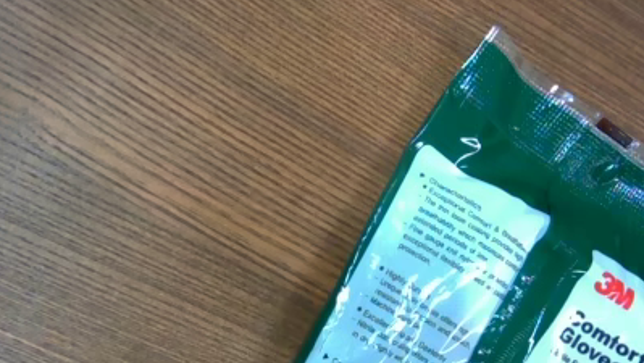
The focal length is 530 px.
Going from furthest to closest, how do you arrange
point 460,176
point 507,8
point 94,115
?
point 507,8 → point 460,176 → point 94,115

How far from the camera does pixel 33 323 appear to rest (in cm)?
15.4

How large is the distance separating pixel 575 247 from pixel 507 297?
31mm

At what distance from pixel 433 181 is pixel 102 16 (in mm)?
121

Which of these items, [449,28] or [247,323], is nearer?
[247,323]

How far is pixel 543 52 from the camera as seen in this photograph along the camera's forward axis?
207 mm

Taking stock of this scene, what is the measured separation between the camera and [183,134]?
170mm

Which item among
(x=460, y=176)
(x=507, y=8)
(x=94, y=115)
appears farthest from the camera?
(x=507, y=8)

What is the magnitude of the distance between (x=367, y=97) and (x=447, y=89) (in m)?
0.028

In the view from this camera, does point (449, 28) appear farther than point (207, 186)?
Yes

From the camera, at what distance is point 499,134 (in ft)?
0.622

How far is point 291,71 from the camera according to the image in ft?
0.593

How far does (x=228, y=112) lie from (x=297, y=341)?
0.081 meters

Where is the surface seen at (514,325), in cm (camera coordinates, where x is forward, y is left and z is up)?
(18.2, -6.6, -5.0)

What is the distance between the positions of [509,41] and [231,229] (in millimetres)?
122

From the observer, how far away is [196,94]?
17.2 cm

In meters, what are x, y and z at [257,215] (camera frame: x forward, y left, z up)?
(0.174, 0.022, -0.011)

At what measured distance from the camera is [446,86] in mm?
195

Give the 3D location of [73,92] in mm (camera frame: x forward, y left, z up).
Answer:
(162, 79, 28)

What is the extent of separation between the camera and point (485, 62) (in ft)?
0.621

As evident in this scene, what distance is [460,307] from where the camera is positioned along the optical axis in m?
0.178

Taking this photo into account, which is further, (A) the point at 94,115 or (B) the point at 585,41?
(B) the point at 585,41

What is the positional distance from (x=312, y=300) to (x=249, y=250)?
0.028 m
